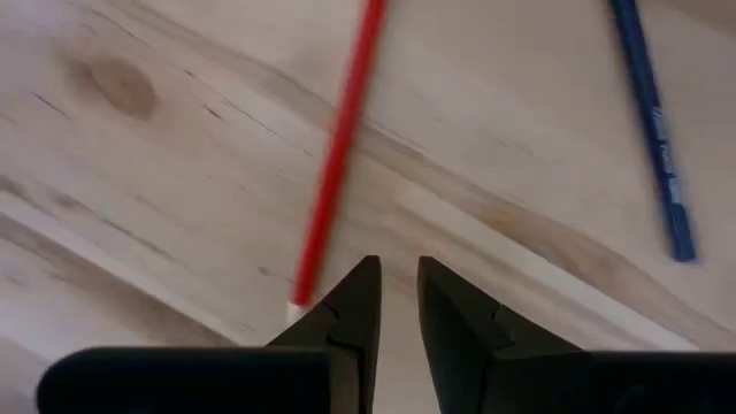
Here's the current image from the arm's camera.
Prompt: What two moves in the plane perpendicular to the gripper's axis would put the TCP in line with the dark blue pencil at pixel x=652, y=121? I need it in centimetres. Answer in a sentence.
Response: The in-plane displacement from the gripper axis to the dark blue pencil at pixel x=652, y=121 amounts to 9.0 cm to the right and 4.0 cm up.

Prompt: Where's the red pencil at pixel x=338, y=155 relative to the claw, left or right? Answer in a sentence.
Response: For alignment with the red pencil at pixel x=338, y=155, the direction of travel is left.

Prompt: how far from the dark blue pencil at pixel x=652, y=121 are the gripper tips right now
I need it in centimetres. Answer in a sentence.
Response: Measured from the fingertips, the dark blue pencil at pixel x=652, y=121 is 10.5 cm away.

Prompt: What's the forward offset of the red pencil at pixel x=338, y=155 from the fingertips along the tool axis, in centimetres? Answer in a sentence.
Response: Along where the gripper points, the separation between its tips and the red pencil at pixel x=338, y=155 is 3.6 cm.

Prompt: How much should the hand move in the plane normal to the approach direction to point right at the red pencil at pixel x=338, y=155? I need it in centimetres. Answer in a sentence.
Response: In the gripper's frame, pointing the fingers straight at the red pencil at pixel x=338, y=155 calls for a shift of 2.2 cm to the left and 2.8 cm up.

